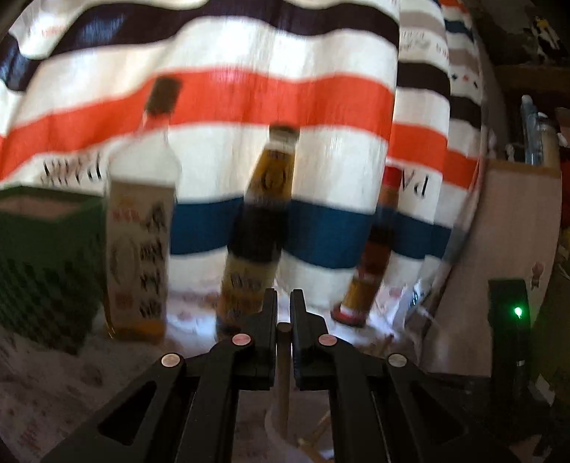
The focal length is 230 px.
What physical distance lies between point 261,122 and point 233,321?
22.1cm

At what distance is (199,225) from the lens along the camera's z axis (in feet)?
0.748

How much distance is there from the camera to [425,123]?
10.71 inches

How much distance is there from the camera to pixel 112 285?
0.502ft

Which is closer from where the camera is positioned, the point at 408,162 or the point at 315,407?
the point at 315,407

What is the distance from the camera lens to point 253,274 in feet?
0.754

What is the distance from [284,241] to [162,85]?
0.198 metres

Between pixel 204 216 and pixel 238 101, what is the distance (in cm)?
12.5

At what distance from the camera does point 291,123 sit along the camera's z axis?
226mm

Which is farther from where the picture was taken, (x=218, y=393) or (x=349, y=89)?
(x=349, y=89)

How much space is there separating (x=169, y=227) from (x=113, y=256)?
0.057 m

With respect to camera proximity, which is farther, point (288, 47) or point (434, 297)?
point (434, 297)

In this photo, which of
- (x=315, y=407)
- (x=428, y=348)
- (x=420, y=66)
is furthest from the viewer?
(x=428, y=348)

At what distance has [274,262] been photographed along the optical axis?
24.0 cm

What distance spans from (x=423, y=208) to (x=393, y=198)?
0.162 ft

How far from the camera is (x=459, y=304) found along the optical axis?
0.299 meters

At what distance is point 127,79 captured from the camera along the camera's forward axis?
166 mm

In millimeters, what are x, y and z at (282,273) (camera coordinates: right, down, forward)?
(-3, 47, 253)

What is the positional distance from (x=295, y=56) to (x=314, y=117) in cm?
8.5

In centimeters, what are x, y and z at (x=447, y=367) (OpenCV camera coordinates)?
(29.7, 24.3, 27.9)

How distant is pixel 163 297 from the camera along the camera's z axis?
0.622 feet

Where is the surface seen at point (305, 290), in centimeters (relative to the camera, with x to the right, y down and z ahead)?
(2.2, 6.2, 23.4)

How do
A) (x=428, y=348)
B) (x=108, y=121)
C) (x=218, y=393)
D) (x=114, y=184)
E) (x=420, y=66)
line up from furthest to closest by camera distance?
(x=428, y=348)
(x=420, y=66)
(x=108, y=121)
(x=114, y=184)
(x=218, y=393)
